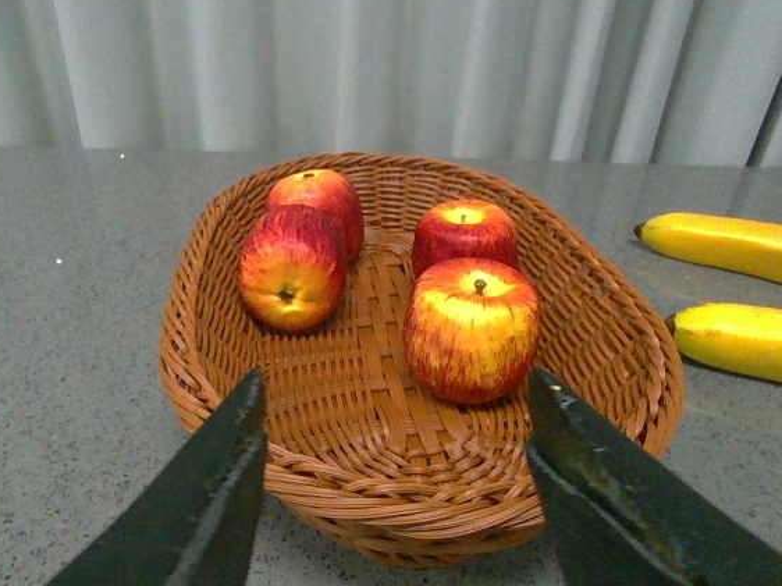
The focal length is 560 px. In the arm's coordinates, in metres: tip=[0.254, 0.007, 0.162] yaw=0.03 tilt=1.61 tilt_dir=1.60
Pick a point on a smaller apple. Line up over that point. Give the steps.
Smaller apple: at (465, 227)
Where the gripper would land: below the image
Gap right in the image ~ 0.072 m
Gap up in the image ~ 0.224 m
Image right, in the arm's axes = (cos(yaw), sin(yaw)) = (cos(0.03), sin(0.03)) = (1.000, 0.030)
Image up, in the arm's axes = (-sin(yaw), cos(yaw)) = (-0.030, 1.000)
Move = gap right * image right + gap up * image up = 0.072 * (1.000, 0.030) + 0.224 * (-0.030, 1.000) = (0.065, 0.226) m
New position = tip + move = (0.254, 0.007) + (0.065, 0.226) = (0.319, 0.233) m
Length of the move = sqrt(0.065**2 + 0.226**2) = 0.235 m
Lined up before moving (within 0.02 m)? 0.235 >= 0.02, so no
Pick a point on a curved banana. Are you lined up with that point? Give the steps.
Curved banana: at (733, 244)
Where the gripper would land: below the image
Gap right in the image ~ 0.305 m
Gap up in the image ~ 0.303 m
Image right, in the arm's axes = (cos(yaw), sin(yaw)) = (cos(0.03), sin(0.03)) = (1.000, 0.030)
Image up, in the arm's axes = (-sin(yaw), cos(yaw)) = (-0.030, 1.000)
Move = gap right * image right + gap up * image up = 0.305 * (1.000, 0.030) + 0.303 * (-0.030, 1.000) = (0.296, 0.312) m
New position = tip + move = (0.254, 0.007) + (0.296, 0.312) = (0.550, 0.319) m
Length of the move = sqrt(0.296**2 + 0.312**2) = 0.430 m
Lined up (within 0.02 m)? 0.430 >= 0.02, so no
